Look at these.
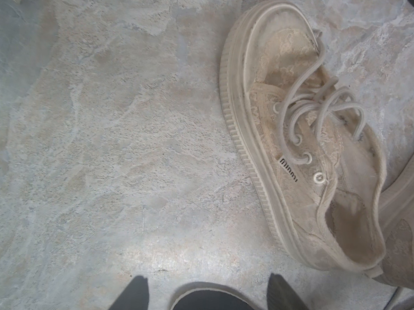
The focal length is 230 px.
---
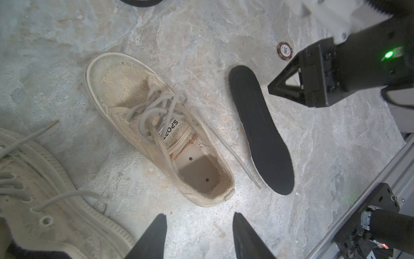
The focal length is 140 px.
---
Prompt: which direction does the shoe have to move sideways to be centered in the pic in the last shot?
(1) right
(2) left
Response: (1)

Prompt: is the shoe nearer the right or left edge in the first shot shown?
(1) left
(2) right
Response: (2)

